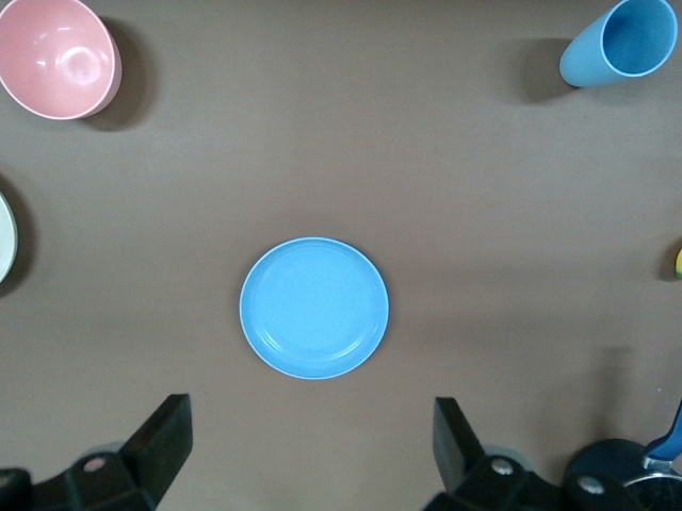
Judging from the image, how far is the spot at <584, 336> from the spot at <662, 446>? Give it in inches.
6.3 in
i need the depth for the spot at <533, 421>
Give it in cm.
60.8 cm
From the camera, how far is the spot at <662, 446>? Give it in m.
0.536 m
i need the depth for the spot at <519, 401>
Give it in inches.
23.7 in
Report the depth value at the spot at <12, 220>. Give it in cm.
51.7 cm
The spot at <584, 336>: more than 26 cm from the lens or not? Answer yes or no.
Yes
